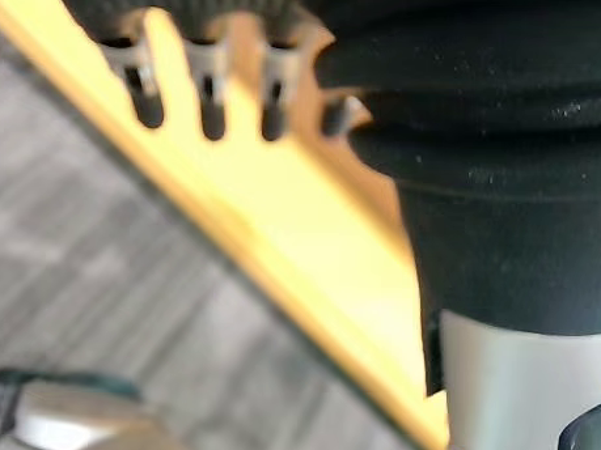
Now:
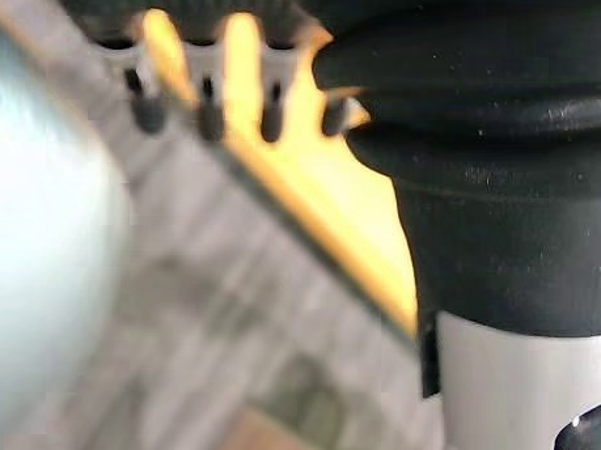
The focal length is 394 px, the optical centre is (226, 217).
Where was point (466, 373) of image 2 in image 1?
on the gripper
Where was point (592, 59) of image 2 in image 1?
on the gripper
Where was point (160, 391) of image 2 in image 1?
out of view
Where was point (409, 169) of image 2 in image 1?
on the gripper
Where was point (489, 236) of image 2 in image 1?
on the gripper
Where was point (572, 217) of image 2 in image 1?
on the gripper
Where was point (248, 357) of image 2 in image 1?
out of view
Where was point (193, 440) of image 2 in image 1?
out of view
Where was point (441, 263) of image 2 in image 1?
on the gripper
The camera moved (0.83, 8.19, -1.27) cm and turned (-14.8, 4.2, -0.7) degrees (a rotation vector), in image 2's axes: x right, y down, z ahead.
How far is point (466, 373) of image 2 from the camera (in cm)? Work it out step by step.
Same point in image 1: it moves with the camera, so can't triangulate
Depth ≈ 7.2 cm
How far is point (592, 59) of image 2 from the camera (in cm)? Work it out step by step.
Same point in image 1: it moves with the camera, so can't triangulate
Depth ≈ 4.3 cm
